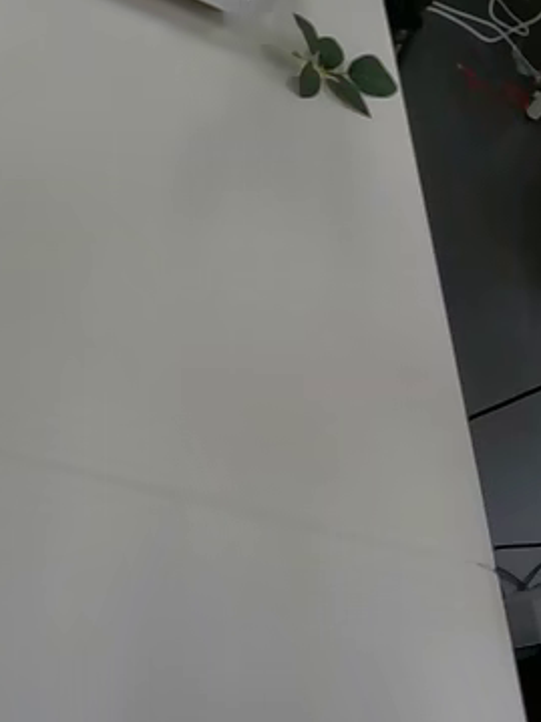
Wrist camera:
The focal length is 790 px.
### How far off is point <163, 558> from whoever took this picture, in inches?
Depth: 16.0 in.

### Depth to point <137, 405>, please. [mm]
Looks like 448 mm.

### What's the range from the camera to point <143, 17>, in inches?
Around 26.2 in.

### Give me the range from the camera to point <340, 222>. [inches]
About 25.0 in.

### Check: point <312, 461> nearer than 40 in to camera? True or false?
true

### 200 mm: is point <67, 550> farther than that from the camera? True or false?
true

